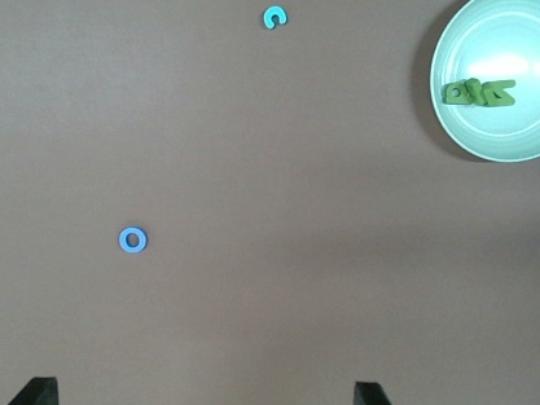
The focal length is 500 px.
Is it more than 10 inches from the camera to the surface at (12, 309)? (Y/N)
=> Y
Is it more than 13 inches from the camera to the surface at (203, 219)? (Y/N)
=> Y
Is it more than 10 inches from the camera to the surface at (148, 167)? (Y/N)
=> Y
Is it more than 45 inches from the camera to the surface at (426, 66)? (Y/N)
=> N
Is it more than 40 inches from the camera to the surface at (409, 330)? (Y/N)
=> N
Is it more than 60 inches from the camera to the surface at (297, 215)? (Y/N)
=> N
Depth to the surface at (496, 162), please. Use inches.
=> around 25 inches
